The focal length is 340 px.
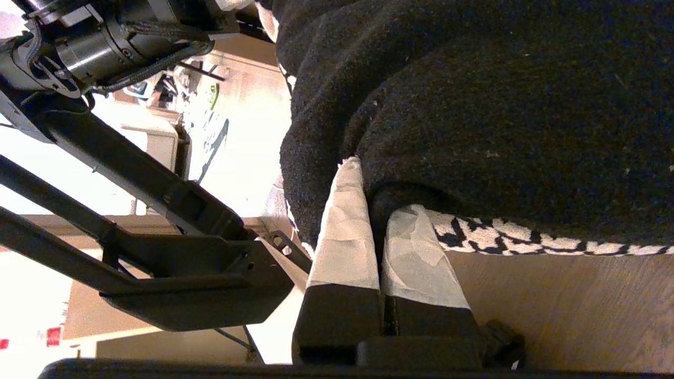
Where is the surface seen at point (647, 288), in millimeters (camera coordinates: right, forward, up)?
(503, 543, -160)

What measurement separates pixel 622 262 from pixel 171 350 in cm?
136.3

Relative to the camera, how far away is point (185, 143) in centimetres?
391.7

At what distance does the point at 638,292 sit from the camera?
55.2 centimetres

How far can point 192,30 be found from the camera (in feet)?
0.911

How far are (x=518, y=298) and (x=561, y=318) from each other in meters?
0.083

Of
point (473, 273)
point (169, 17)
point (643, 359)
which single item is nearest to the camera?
point (169, 17)

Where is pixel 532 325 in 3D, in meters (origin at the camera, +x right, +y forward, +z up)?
(0.396, 0.684, -0.275)

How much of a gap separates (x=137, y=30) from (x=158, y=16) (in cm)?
3.1

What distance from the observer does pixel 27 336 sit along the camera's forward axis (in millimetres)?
1105

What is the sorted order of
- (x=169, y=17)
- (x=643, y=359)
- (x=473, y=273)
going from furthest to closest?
(x=473, y=273) > (x=643, y=359) > (x=169, y=17)

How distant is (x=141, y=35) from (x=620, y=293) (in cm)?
77.6

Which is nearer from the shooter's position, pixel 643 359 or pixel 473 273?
pixel 643 359

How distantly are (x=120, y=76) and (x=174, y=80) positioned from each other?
429.7 centimetres

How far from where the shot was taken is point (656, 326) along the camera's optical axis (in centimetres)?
53.1

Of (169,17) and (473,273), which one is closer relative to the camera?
(169,17)

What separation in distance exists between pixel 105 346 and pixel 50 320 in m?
0.208

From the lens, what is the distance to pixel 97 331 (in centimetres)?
111.0

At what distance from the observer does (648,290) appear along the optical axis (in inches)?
21.31

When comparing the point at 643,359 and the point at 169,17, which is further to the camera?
the point at 643,359

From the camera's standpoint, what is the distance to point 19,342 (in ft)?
3.586

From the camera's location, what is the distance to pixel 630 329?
1.828 ft

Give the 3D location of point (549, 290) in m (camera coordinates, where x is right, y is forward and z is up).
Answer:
(0.418, 0.663, -0.198)
